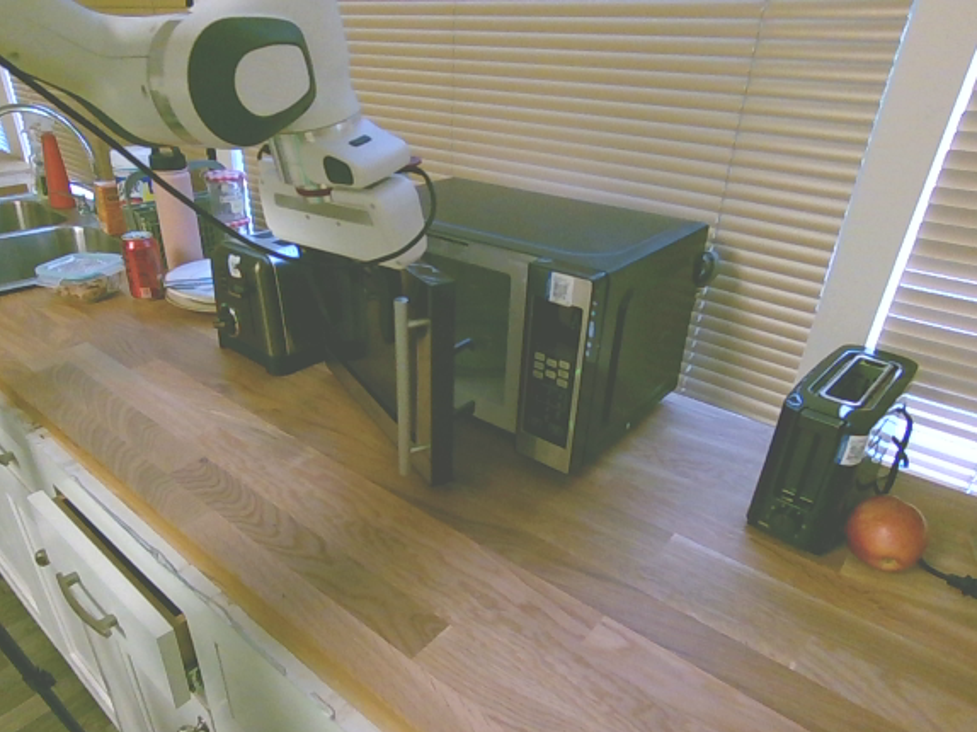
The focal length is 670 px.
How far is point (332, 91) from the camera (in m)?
0.556
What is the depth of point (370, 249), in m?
0.618
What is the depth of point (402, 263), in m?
0.602
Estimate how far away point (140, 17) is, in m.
0.512
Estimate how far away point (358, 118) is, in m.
0.583
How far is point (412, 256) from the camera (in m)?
0.601
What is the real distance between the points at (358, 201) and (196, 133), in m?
0.144
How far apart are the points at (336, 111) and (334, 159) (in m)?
0.041
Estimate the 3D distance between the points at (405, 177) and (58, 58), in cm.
27.1
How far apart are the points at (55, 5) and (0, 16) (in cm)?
4.4
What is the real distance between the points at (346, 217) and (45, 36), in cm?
25.5
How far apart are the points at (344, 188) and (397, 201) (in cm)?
4.8
